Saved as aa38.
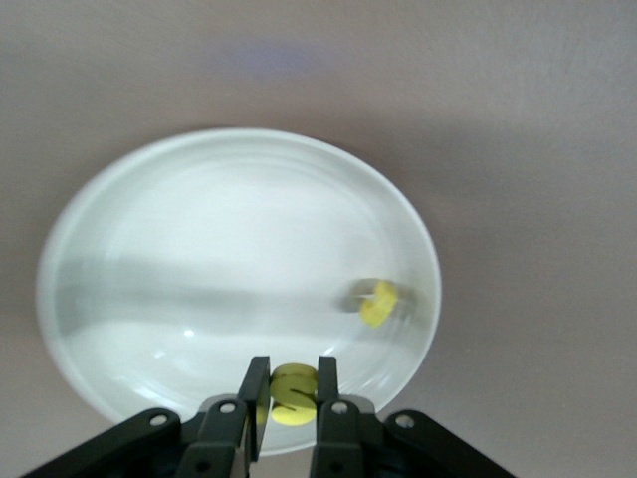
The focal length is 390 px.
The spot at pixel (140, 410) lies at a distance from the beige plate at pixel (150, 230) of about 0.11 m.
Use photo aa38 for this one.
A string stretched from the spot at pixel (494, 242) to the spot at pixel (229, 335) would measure 0.17 m.
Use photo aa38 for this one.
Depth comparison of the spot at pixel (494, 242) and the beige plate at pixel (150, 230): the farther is the spot at pixel (494, 242).
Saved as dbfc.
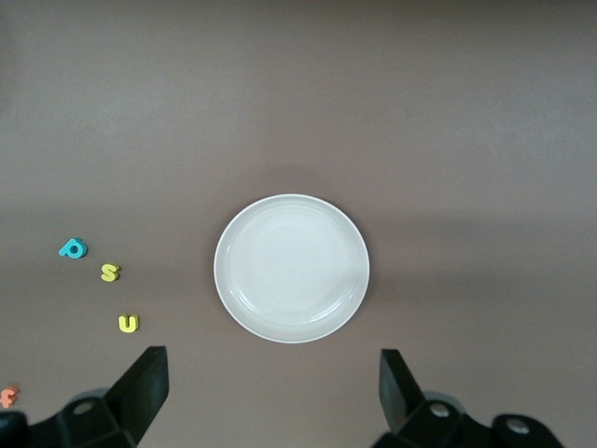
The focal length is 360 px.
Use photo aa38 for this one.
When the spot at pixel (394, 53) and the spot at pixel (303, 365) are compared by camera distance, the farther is the spot at pixel (394, 53).
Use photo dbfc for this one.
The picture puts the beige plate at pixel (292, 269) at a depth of 0.48 m.
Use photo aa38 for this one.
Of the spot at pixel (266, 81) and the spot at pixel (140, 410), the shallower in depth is the spot at pixel (266, 81).
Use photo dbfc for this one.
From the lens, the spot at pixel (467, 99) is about 0.44 m away.
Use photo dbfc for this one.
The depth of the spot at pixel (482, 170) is 0.46 m.
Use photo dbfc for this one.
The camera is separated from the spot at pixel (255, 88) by 0.45 m.
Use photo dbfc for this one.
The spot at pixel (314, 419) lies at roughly 0.53 m from the camera.
